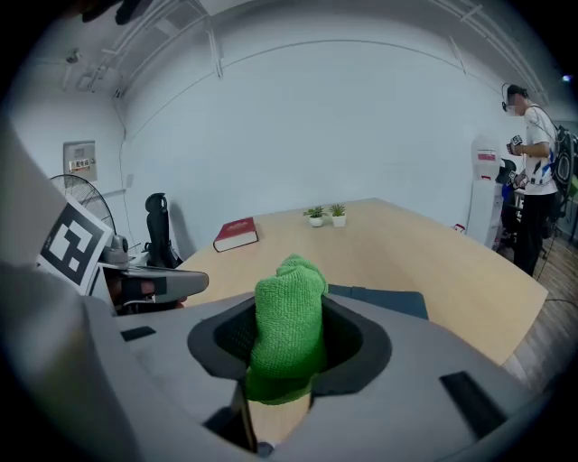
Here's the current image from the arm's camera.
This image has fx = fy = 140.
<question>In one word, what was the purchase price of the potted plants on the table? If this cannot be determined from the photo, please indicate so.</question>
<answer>Unknown</answer>
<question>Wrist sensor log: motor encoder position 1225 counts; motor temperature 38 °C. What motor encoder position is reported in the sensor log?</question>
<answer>The reported motor encoder position is 1225 counts.</answer>
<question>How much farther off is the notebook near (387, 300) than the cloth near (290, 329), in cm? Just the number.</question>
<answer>9.1</answer>
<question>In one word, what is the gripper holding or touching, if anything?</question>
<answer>Cloth</answer>
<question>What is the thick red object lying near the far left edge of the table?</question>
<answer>It is a book with a red cover.</answer>
